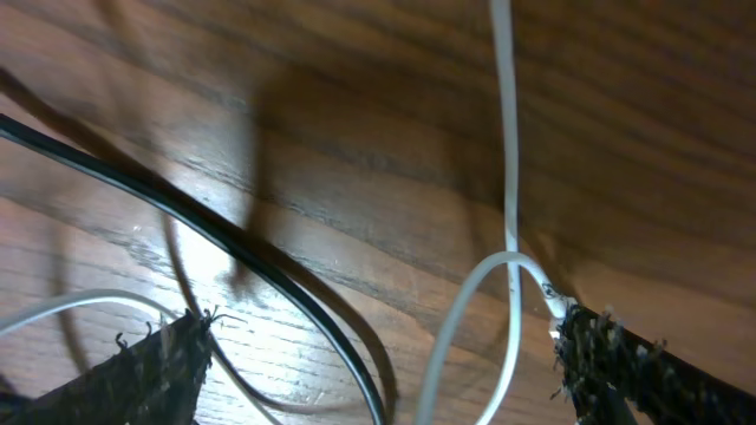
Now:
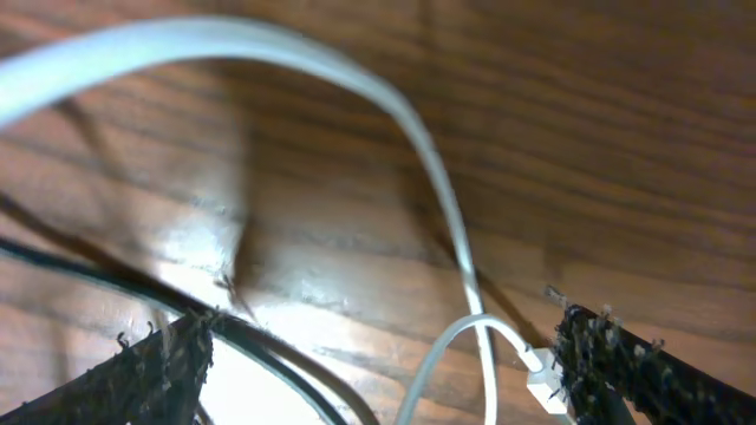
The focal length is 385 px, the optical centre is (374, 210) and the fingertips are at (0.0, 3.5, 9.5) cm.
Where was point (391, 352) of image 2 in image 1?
[411, 287]
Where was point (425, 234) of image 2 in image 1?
[464, 164]
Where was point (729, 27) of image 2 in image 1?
out of view
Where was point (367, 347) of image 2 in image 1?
[387, 279]
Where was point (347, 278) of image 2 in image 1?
[375, 202]
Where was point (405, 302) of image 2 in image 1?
[433, 236]
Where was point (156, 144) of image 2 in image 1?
[180, 25]
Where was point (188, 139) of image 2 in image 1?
[218, 24]
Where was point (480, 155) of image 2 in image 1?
[537, 81]
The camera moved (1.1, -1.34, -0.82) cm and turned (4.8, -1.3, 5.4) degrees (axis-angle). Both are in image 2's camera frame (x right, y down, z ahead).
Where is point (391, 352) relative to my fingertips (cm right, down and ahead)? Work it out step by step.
Same point in image 1: (411, 287)
Lens distortion: small
With the camera's turn undone = (411, 287) rotated by (-4.8, 1.3, -5.4) degrees = (429, 317)
Disparity in x = 429 - 391 = 38 px
Pixels from centre = 429 - 374 = 55 px
Depth = (focal length × move right - pixels from centre × move ahead) / disparity = (385 × 1.1 - 55 × (-0.82)) / 38 = (423.5 - (-45.1)) / 38 = 468.6 / 38 = 12.3 cm
Right of the camera = (x - centre x) × depth / focal length = (391 - 374) × 12.3 / 385 = 0.5 cm
Down from the camera = (y - centre y) × depth / focal length = (352 - 210) × 12.3 / 385 = 4.5 cm
From the fingertips = (right, down, depth) - fingertips = (0.5, 4.5, 12.3) - (0.0, 3.5, 9.5) = (0.5, 1.0, 2.8) cm
Is that point where the fingertips would close? no
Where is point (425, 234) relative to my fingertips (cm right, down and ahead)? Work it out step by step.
Same point in image 1: (464, 164)
Lens distortion: small
With the camera's turn undone = (464, 164) rotated by (-4.8, 1.3, -5.4) degrees = (469, 188)
Disparity in y = 188 - 234 = -46 px
Pixels from centre = 188 - 210 = -22 px
Depth = (focal length × move down - pixels from centre × move ahead) / disparity = (385 × (-1.34) - (-22) × (-0.82)) / (-46) = (-515.9 - 18.04) / (-46) = -533.94 / (-46) = 11.6 cm
Right of the camera = (x - centre x) × depth / focal length = (425 - 374) × 11.6 / 385 = 1.5 cm
Down from the camera = (y - centre y) × depth / focal length = (234 - 210) × 11.6 / 385 = 0.7 cm
From the fingertips = (right, down, depth) - fingertips = (1.5, 0.7, 11.6) - (0.0, 3.5, 9.5) = (1.5, -2.8, 2.1) cm
Is that point where the fingertips would close? no
